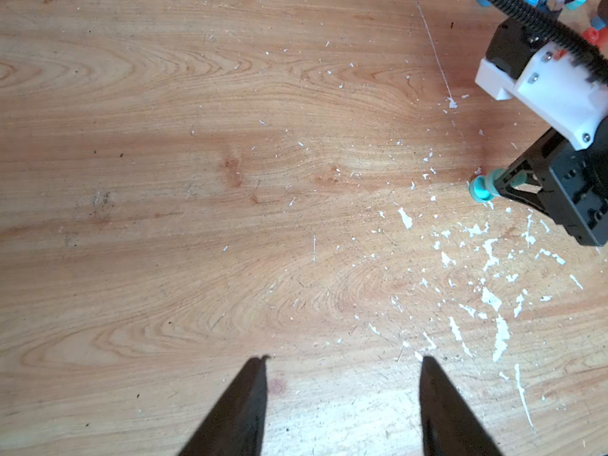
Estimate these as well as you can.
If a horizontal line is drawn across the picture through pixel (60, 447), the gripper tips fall above it.
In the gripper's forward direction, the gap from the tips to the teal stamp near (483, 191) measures 0.231 metres.
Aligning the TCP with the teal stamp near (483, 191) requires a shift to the right.
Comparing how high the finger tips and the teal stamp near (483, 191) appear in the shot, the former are lower.
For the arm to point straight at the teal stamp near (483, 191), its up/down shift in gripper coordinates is 0.061 metres down.
